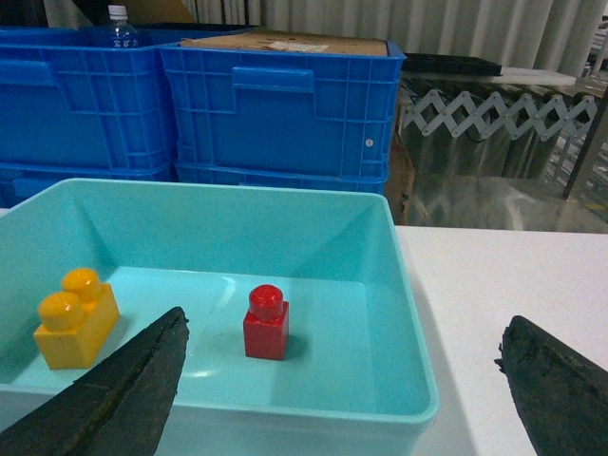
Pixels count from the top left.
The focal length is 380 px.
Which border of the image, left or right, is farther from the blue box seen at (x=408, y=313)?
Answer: left
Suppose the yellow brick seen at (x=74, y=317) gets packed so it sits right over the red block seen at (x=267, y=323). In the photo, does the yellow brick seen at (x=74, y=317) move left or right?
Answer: right
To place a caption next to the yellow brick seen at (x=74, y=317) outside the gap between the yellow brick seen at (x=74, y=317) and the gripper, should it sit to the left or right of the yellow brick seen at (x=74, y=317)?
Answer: left
